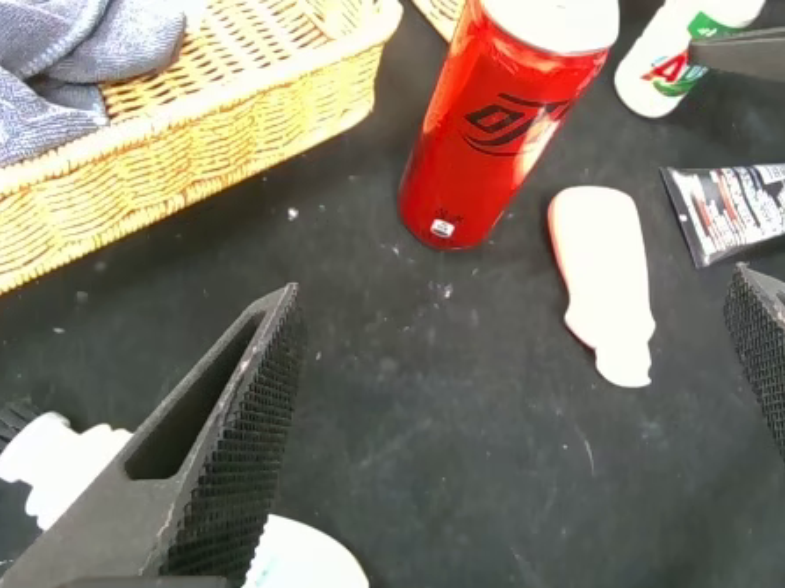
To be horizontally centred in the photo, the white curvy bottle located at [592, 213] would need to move left.
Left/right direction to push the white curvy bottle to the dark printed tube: right.
